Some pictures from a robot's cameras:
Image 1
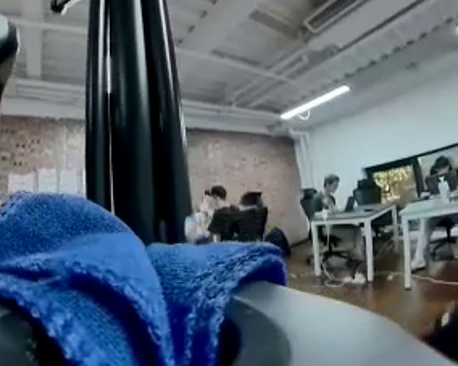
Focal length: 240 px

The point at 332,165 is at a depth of 17.5 feet.
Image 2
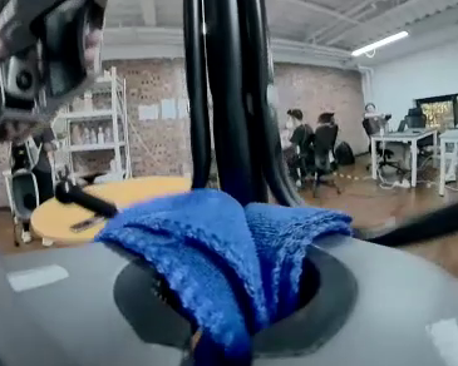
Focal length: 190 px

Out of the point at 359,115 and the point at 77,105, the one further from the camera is the point at 359,115.
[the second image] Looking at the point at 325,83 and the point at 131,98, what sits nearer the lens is the point at 131,98.
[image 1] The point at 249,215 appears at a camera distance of 9.3 feet.
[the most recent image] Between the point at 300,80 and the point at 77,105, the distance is 14.9 feet.
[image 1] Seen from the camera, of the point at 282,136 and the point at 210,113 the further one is the point at 282,136.
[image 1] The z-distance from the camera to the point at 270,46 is 10.5 feet.
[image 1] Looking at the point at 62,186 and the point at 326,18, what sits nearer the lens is the point at 326,18.
